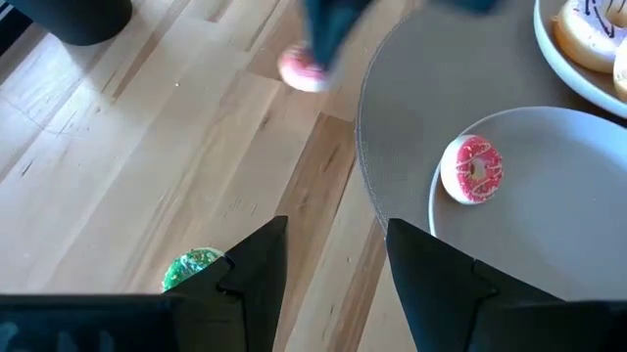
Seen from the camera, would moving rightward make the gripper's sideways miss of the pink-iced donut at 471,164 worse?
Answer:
No
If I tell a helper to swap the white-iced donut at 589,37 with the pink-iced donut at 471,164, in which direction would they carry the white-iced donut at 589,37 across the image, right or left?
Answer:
Left
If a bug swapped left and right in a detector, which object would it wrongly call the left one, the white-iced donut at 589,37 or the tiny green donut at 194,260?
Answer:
The white-iced donut
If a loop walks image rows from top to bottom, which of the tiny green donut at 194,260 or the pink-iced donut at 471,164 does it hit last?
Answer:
The tiny green donut
